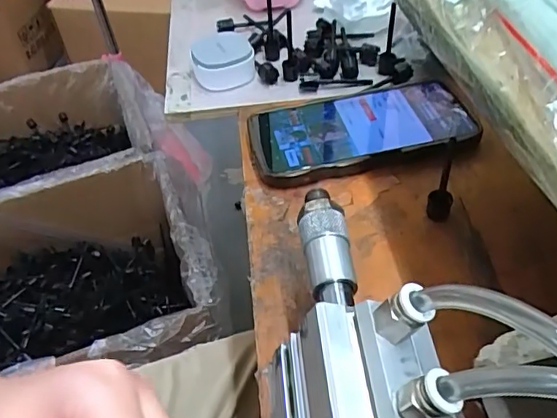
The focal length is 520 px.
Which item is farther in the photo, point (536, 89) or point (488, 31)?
point (488, 31)

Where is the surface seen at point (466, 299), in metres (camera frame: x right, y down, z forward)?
(0.059, 0.028, 0.163)

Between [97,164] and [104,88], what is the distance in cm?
29.6

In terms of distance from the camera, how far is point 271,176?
36.6cm

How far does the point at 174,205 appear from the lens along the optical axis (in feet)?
2.34

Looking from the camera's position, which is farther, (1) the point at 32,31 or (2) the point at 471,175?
(1) the point at 32,31

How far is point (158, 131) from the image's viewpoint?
105.5cm

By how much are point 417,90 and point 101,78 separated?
0.76 metres

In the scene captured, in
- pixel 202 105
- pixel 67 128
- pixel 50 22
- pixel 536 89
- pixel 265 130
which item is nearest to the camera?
pixel 536 89

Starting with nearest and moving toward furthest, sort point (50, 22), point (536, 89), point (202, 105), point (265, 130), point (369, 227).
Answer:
point (536, 89), point (369, 227), point (265, 130), point (202, 105), point (50, 22)

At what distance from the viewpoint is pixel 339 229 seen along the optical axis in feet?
0.82

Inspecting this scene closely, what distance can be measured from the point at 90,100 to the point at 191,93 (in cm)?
63.1

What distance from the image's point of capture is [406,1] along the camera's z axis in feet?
0.96

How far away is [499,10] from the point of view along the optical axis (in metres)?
0.24

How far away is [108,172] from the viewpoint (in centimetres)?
78.4

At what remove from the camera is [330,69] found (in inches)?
18.01

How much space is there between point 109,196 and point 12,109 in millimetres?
359

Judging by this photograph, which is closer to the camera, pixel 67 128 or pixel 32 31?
pixel 67 128

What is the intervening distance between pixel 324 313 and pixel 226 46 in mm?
329

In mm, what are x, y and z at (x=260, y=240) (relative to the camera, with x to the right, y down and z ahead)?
(-12, 21, 341)

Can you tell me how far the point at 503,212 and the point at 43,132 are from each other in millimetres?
939

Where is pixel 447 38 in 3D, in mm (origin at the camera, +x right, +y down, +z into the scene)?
(81, -82, 251)

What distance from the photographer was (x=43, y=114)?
3.359 ft
